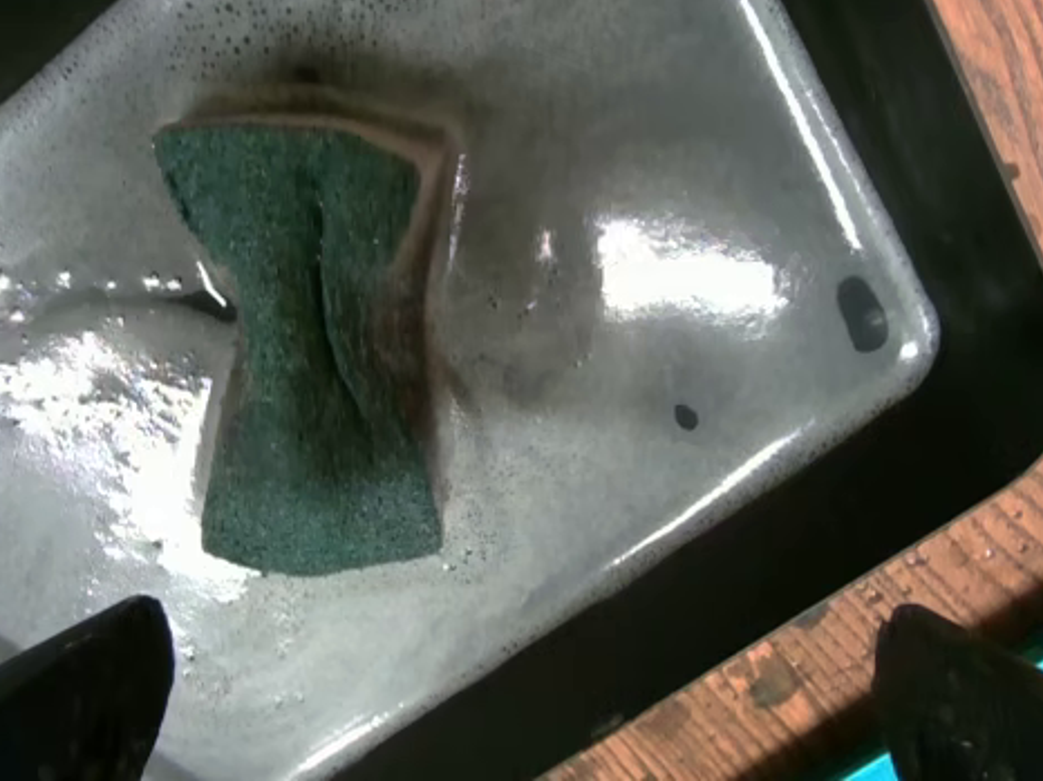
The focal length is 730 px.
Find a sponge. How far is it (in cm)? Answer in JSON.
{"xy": [301, 189], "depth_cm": 12.5}
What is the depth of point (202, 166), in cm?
12.3
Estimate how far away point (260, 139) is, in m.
0.12
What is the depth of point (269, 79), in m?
0.14
